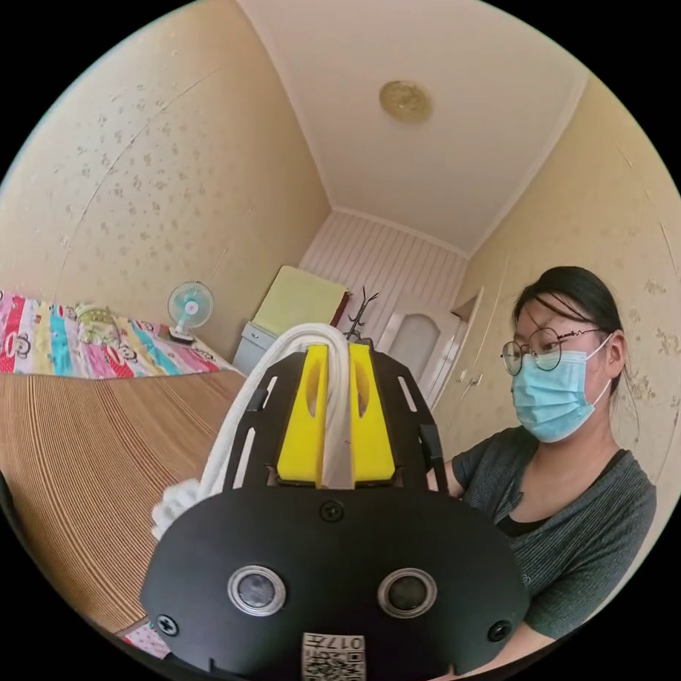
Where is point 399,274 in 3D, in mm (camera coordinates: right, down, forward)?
(780, -874, 2627)

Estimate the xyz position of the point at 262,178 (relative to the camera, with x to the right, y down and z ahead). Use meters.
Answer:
(-0.725, -1.518, 1.546)

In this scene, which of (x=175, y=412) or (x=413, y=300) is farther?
(x=413, y=300)

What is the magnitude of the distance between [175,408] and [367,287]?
2431mm

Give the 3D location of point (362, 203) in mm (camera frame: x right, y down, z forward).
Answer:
(290, -1864, 2497)

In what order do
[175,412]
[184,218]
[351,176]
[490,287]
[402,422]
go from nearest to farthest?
[402,422] → [175,412] → [184,218] → [490,287] → [351,176]

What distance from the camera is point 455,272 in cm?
253.8

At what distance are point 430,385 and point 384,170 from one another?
257.6cm

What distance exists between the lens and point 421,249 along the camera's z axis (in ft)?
8.602

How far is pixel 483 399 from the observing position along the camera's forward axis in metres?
0.990

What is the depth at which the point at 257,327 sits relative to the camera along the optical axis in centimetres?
226.3

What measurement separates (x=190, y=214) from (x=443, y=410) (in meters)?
2.430

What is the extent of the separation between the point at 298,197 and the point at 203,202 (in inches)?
48.93

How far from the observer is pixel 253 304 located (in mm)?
2316

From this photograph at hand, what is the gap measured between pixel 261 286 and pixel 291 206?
0.992 metres

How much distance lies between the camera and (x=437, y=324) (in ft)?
8.294

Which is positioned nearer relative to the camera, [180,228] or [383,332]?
[180,228]

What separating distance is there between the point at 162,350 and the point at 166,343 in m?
0.140

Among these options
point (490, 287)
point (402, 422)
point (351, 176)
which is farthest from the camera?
point (351, 176)

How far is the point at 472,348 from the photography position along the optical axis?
4.693ft

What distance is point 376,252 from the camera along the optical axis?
268.4cm

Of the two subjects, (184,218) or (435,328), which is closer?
(184,218)

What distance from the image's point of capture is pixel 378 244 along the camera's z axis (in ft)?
8.831
